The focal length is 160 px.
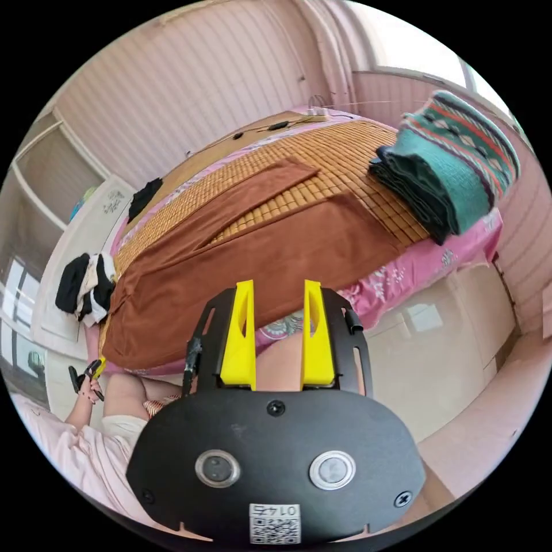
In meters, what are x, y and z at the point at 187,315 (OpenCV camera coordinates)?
(-0.194, 0.074, 0.314)

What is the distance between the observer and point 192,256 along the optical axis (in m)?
0.369

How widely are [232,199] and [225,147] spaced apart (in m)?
0.819

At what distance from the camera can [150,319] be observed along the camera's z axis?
1.154 ft

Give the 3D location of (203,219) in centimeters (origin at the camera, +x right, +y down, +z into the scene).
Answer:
(-23.3, -19.4, 45.9)

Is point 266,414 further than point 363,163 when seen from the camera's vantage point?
No

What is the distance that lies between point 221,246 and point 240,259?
7.2cm

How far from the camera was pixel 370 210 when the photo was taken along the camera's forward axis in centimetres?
27.7

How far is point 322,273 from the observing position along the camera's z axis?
257 mm

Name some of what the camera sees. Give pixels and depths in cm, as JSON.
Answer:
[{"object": "brown jeans", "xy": [253, 259], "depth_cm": 31.5}, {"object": "bed", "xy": [345, 155], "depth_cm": 38.7}]

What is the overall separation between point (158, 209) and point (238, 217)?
766 mm

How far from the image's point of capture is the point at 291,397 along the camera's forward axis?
0.046 meters

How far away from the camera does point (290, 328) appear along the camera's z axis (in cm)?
26.6

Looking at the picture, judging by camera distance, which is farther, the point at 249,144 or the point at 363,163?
the point at 249,144

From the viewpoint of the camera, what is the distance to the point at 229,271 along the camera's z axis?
12.71 inches

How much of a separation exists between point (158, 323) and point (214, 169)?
76.6 centimetres

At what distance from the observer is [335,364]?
6.3 cm

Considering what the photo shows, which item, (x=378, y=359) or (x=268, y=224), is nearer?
(x=268, y=224)
